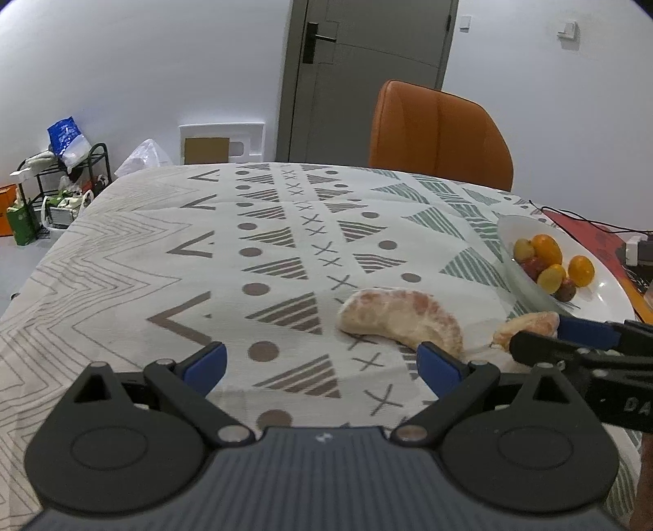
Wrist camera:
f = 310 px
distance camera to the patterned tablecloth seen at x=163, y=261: 22.2 centimetres
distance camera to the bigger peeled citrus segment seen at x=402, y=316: 19.6 centimetres
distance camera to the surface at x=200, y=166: 39.4 centimetres
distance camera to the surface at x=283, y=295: 20.5 centimetres
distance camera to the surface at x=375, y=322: 19.4 centimetres
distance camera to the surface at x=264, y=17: 106.7 centimetres
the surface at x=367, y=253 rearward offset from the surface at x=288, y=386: 10.3 centimetres
